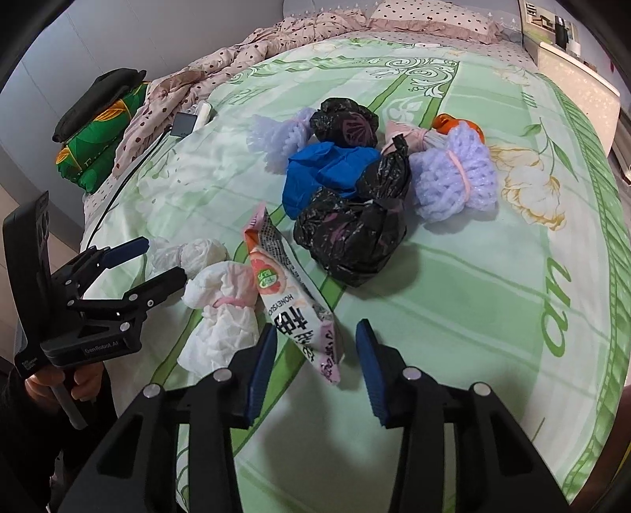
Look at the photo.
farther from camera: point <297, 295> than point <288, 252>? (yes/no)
no
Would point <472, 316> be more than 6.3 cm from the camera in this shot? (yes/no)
yes
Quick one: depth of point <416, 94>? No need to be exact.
27 cm
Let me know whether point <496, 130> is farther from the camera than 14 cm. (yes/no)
yes
